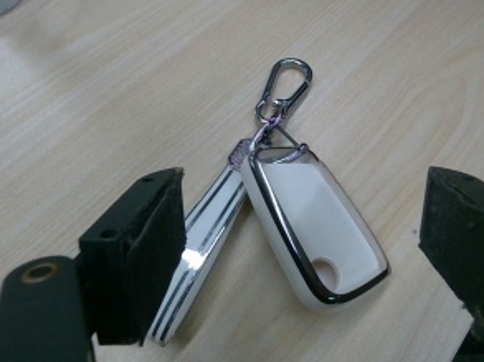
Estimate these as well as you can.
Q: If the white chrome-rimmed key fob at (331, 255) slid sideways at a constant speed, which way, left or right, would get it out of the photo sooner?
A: Right
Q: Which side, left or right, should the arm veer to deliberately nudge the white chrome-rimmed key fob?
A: Right
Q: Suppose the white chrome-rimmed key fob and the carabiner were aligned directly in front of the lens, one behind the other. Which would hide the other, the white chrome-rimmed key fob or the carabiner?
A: The white chrome-rimmed key fob
